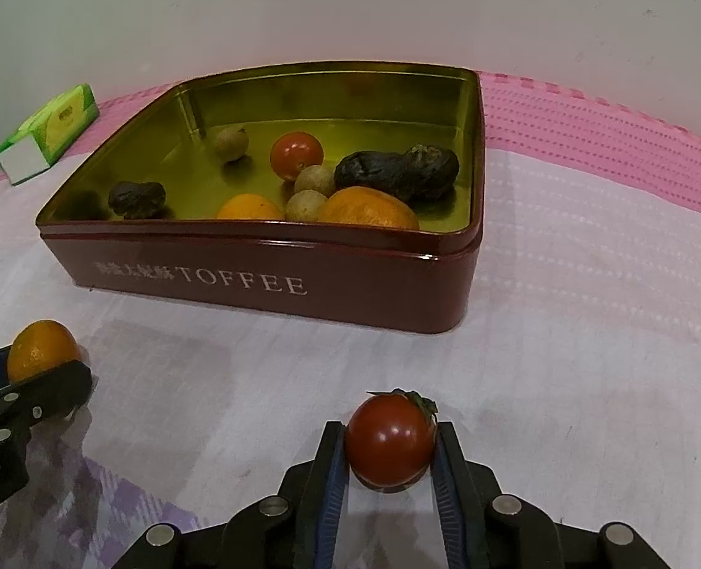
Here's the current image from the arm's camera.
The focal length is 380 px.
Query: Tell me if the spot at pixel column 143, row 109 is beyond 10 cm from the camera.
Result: Yes.
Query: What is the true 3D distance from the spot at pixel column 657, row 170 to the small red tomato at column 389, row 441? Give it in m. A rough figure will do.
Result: 0.29 m.
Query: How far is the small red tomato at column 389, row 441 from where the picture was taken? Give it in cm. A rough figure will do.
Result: 10 cm.
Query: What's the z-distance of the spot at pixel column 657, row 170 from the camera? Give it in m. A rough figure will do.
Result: 0.22 m.
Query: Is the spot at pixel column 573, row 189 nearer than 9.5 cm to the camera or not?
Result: No.
